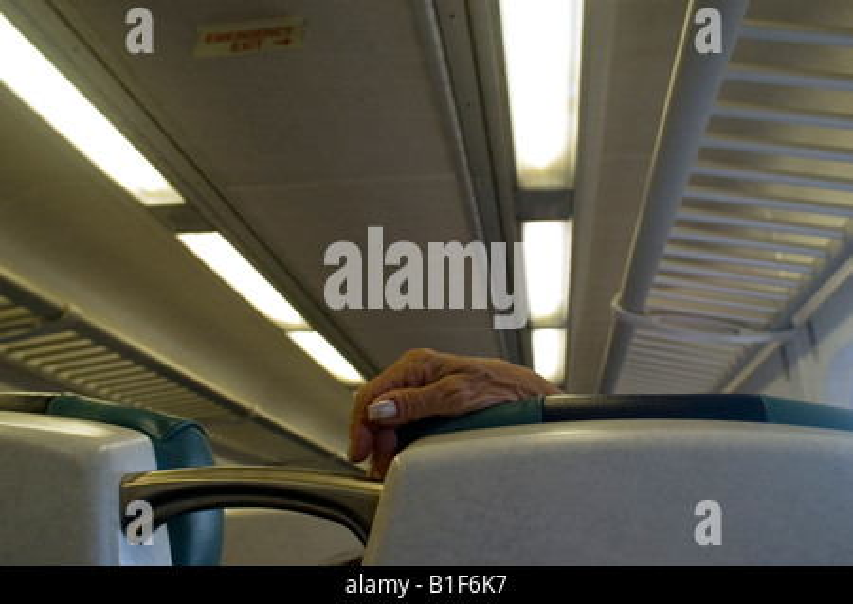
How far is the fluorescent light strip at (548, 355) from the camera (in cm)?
460.5
